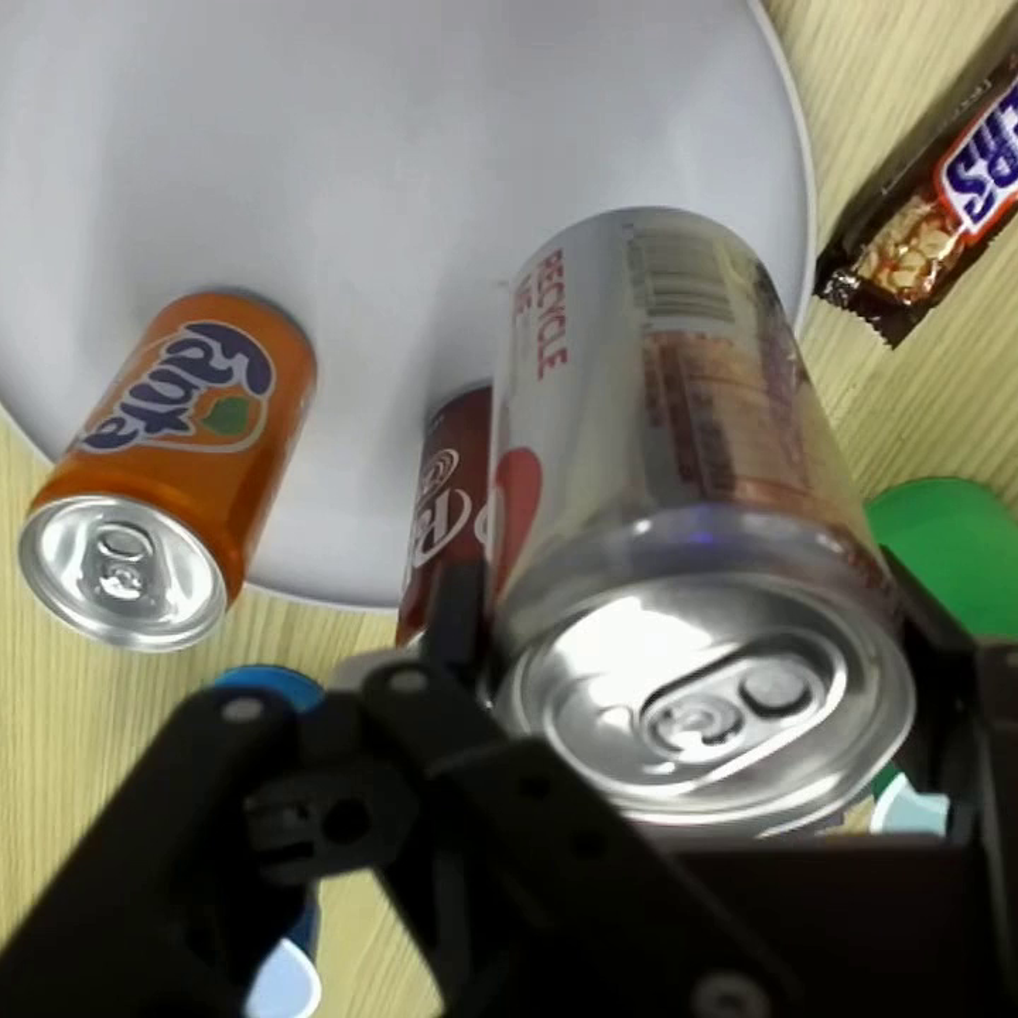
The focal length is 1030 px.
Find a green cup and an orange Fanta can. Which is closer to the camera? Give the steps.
Green cup: at (974, 552), depth ~ 31.8 cm
Orange Fanta can: at (168, 465), depth ~ 25.9 cm
Compare the depths: 25.9 < 31.8
Answer: orange Fanta can
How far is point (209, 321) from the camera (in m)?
0.31
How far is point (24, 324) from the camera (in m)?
0.34
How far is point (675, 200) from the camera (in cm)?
29.8
